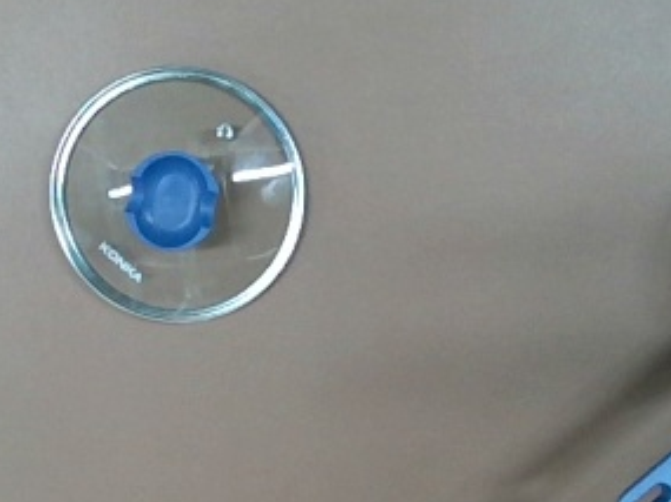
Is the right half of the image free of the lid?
Yes

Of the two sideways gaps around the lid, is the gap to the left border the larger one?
No

